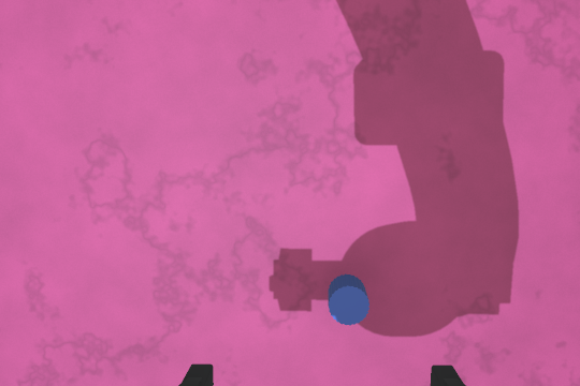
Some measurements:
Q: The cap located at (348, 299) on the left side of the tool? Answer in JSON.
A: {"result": false}
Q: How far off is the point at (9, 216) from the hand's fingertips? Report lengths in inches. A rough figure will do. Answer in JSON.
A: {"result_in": 9}
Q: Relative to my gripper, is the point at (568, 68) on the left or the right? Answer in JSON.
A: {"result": "right"}
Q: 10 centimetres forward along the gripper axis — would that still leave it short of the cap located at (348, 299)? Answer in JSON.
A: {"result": false}
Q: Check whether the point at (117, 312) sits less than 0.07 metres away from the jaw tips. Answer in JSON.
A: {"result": false}
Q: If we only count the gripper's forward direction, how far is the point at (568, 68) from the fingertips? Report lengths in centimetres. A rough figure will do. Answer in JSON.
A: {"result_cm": 9}
